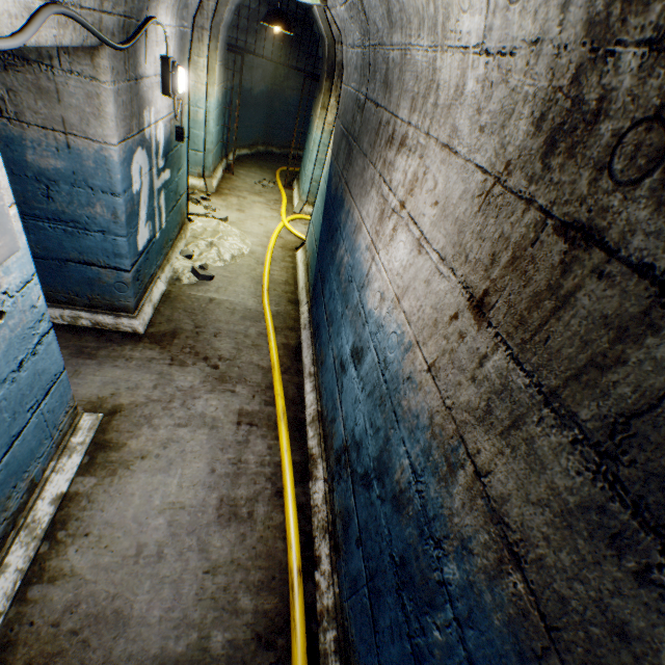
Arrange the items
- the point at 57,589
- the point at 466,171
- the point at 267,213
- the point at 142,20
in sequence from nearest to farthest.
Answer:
the point at 466,171 < the point at 57,589 < the point at 142,20 < the point at 267,213

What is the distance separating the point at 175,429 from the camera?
252cm

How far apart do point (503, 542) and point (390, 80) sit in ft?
8.28

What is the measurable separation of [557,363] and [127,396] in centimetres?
285

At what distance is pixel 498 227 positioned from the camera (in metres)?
1.04

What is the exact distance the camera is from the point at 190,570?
191 centimetres

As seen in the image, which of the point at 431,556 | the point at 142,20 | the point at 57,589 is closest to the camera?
the point at 431,556

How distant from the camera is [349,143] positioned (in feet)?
10.5

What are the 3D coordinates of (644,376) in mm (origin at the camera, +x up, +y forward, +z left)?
(-81, 613, -576)

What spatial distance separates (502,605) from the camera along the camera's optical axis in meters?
0.84

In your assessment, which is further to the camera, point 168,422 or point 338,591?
point 168,422

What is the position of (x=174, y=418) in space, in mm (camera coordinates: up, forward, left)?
(-667, 2586, 1232)

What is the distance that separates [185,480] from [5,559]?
2.89ft

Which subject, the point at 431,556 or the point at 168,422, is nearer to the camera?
the point at 431,556

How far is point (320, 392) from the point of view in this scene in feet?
9.57

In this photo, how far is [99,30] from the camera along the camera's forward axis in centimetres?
179

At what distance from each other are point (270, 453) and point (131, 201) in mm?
2250

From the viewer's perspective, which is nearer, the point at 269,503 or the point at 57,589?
the point at 57,589

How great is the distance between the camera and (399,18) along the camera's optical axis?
1.81 metres

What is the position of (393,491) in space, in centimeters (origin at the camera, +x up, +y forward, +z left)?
(-70, 145, -27)

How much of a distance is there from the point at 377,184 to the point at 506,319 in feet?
5.26

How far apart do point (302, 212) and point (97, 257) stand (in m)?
4.52

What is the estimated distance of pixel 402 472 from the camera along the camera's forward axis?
1399 mm
